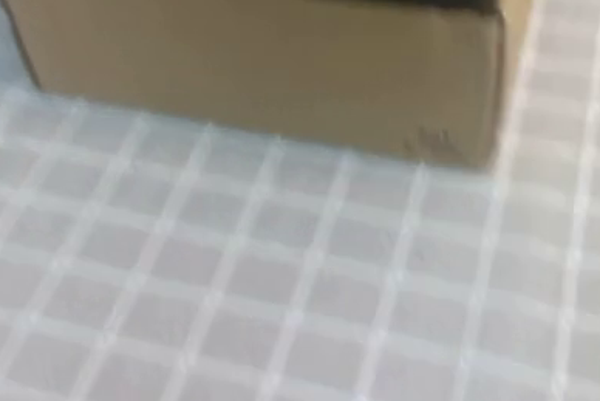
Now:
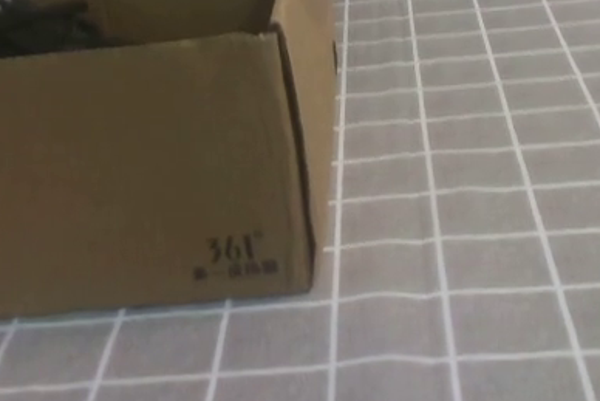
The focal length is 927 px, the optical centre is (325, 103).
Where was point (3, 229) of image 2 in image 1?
[283, 87]
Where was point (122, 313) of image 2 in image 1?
[349, 151]
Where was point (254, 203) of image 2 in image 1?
[459, 113]
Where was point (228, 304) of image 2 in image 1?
[422, 164]
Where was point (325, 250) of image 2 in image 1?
[500, 137]
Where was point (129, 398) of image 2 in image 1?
[350, 220]
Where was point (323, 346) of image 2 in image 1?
[486, 217]
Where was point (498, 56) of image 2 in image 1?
out of view
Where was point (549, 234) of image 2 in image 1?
out of view
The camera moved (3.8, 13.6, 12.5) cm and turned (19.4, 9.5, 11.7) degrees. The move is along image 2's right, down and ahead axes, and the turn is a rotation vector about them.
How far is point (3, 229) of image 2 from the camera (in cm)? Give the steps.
In image 1: (283, 87)
Lens distortion: small
Corrected for the turn = (283, 87) rotated by (-19.4, -9.5, -11.7) degrees = (151, 440)
Parallax in y = 440 - 229 = 211 px
Pixels from centre = 440 - 103 = 337 px
Depth = (focal length × move down - pixels from centre × move ahead) / parallax = (927 × 13.6 - 337 × 12.5) / 211 = (12607.2 - 4212.5) / 211 = 8394.7 / 211 = 39.8 cm
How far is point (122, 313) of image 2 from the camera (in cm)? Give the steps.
In image 1: (349, 151)
Lens distortion: small
Corrected for the turn = (349, 151) rotated by (-19.4, -9.5, -11.7) degrees = (234, 495)
Parallax in y = 495 - 313 = 182 px
Pixels from centre = 495 - 103 = 392 px
Depth = (focal length × move down - pixels from centre × move ahead) / parallax = (927 × 13.6 - 392 × 12.5) / 182 = (12607.2 - 4900) / 182 = 7707.2 / 182 = 42.3 cm
